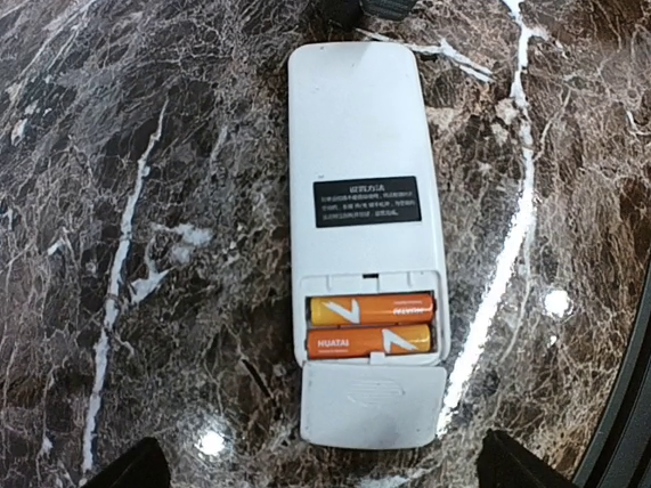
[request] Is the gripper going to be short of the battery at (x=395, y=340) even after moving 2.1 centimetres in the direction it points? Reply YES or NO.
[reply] YES
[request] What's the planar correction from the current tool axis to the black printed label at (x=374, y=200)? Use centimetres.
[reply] To center the black printed label at (x=374, y=200) on the tool axis, the gripper moves 1.8 centimetres to the right and 4.9 centimetres up.
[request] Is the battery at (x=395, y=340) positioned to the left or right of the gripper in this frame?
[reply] For the battery at (x=395, y=340), it's right.
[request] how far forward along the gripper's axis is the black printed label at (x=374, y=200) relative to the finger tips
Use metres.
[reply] Roughly 0.068 metres.
